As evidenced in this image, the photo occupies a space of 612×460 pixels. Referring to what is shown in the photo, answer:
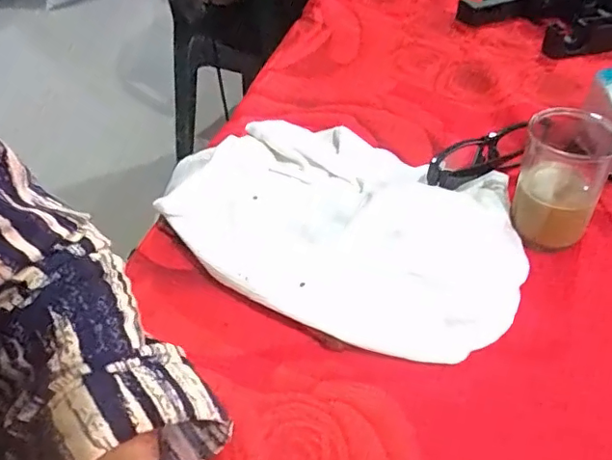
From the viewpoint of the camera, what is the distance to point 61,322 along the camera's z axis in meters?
0.270

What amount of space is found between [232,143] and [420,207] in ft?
0.485

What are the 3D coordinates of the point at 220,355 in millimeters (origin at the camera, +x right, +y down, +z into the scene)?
(-47, 70, 314)

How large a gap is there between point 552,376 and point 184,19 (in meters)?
0.924

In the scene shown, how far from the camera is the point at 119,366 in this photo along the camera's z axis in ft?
0.825

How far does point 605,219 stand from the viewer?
1.208ft

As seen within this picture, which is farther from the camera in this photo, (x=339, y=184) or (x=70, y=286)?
(x=339, y=184)

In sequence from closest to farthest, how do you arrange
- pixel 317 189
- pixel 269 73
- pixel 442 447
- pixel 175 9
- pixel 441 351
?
pixel 442 447 → pixel 441 351 → pixel 317 189 → pixel 269 73 → pixel 175 9

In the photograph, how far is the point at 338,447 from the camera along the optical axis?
273 millimetres

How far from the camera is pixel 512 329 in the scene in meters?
0.309

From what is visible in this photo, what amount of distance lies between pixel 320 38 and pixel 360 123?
0.563 feet

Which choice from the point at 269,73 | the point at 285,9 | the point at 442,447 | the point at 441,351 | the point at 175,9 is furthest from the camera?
the point at 175,9

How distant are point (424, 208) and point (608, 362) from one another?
133 millimetres

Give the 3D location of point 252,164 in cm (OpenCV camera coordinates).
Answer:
(-3.7, -4.5, 39.0)

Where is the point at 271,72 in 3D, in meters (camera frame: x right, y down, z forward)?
(-0.033, -0.151, 0.541)

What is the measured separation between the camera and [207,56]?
102.3cm

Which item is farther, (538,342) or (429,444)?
(538,342)

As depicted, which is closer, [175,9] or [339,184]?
[339,184]

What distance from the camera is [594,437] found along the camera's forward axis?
26.2cm

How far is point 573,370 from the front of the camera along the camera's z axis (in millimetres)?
290

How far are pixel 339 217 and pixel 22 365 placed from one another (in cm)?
18.6

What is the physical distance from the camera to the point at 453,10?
622mm

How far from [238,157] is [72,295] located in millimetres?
154
